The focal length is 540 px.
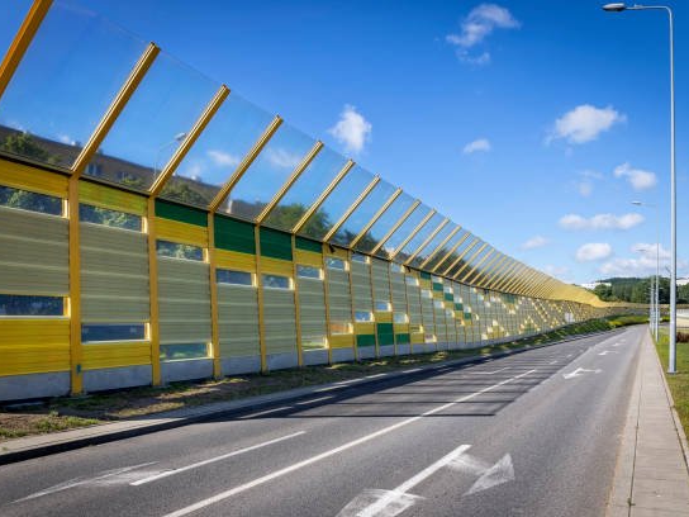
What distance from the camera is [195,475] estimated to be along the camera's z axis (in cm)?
677

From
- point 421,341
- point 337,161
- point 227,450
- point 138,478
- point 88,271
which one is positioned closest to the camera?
point 138,478

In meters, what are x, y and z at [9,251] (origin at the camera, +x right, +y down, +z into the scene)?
(-7.15, -0.15, 11.45)

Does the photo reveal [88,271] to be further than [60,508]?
Yes

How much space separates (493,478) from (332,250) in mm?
18643

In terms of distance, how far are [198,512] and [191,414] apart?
6.03 meters

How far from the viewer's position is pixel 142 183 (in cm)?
1476

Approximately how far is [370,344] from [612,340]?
129 feet

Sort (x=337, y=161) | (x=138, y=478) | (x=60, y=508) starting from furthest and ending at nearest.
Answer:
1. (x=337, y=161)
2. (x=138, y=478)
3. (x=60, y=508)

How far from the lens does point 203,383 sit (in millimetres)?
15824

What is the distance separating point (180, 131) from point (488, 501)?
40.2 feet

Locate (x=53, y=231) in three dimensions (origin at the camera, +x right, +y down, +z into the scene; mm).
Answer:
(-6708, -629, 12392)

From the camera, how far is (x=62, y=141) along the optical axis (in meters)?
12.3

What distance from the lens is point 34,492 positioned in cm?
611

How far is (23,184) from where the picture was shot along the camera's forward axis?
39.0ft

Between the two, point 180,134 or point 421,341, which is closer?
point 180,134

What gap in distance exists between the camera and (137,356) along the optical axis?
14.0m

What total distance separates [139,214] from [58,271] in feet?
10.2

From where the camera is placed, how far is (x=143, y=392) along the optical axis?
13471 millimetres

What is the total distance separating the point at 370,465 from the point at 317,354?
1525 cm

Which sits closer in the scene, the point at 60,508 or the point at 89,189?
the point at 60,508

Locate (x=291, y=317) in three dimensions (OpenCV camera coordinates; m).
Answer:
(-2.04, 2.29, 21.03)

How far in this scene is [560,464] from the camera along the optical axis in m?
7.55
